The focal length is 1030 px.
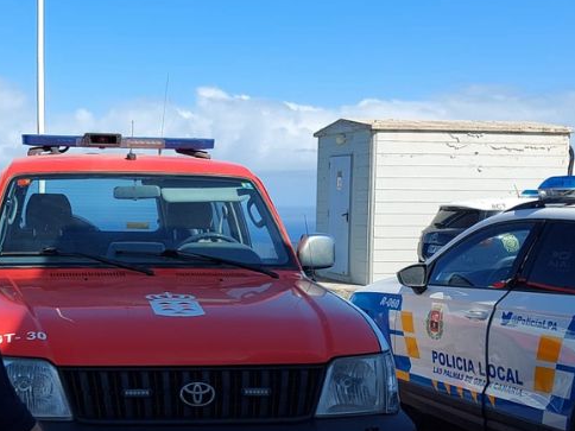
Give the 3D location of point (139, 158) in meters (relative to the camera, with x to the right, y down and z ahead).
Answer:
(-0.85, -0.33, 5.92)

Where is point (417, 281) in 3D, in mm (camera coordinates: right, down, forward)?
(860, 453, 7135)

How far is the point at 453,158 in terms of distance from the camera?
18615mm

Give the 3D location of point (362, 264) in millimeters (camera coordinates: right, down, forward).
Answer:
(1301, 871, 18587)

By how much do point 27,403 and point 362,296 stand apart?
4709 millimetres

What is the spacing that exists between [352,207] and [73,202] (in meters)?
13.5

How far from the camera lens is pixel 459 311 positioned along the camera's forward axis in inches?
267

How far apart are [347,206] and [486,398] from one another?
12731 millimetres

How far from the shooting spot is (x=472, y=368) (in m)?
6.59

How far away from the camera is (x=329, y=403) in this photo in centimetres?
416

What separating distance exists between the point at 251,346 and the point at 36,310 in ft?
3.00

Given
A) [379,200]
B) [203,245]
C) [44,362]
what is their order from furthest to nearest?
[379,200] → [203,245] → [44,362]

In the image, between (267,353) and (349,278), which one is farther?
(349,278)

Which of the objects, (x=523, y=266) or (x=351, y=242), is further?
(x=351, y=242)

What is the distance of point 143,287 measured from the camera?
4.69m

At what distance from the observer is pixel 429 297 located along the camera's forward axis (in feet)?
23.5

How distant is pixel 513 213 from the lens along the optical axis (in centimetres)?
665

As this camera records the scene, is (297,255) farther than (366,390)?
Yes

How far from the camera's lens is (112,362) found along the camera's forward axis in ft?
12.8

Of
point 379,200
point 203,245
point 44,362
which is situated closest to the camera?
point 44,362

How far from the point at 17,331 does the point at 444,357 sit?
3634 mm

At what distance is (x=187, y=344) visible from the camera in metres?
4.01

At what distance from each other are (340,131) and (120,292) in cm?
1498
